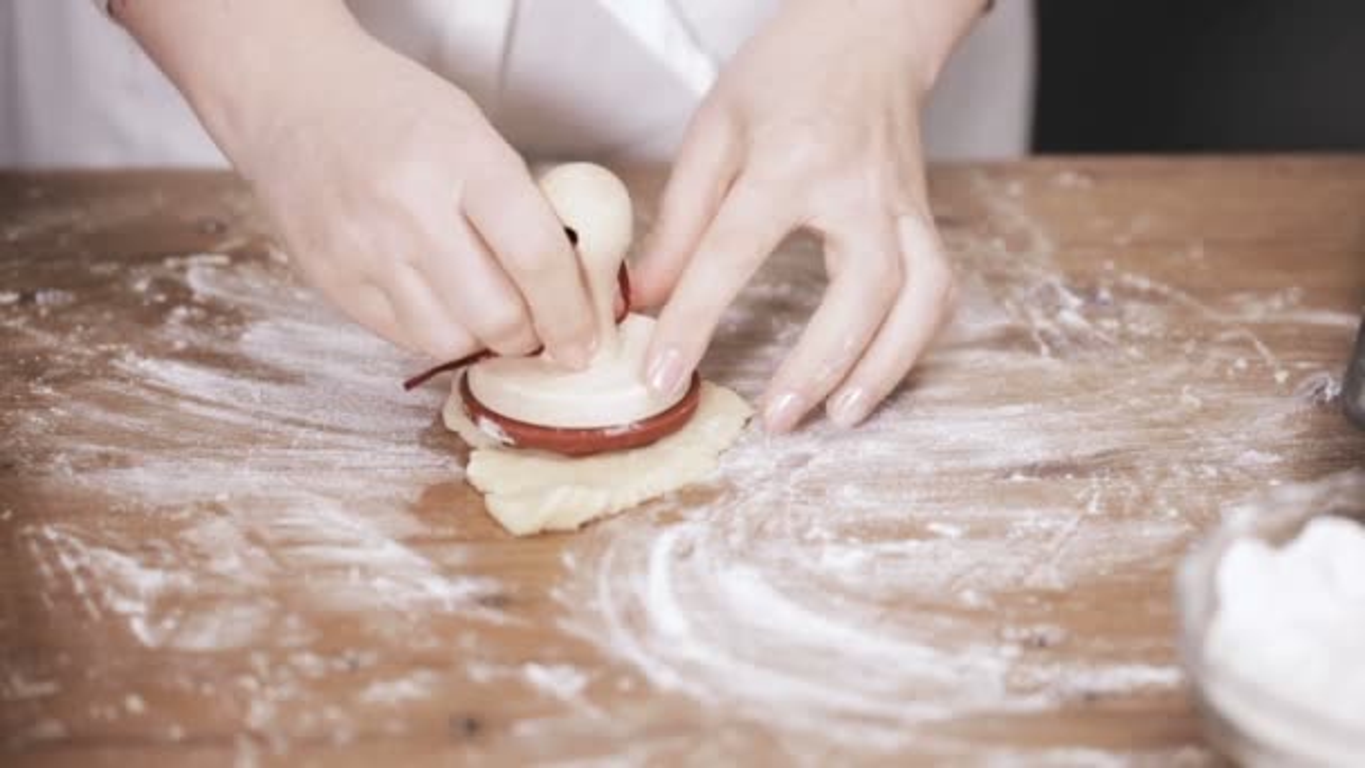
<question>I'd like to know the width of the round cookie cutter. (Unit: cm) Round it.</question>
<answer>7 centimeters</answer>
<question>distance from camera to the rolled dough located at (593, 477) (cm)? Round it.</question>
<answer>74 centimeters</answer>
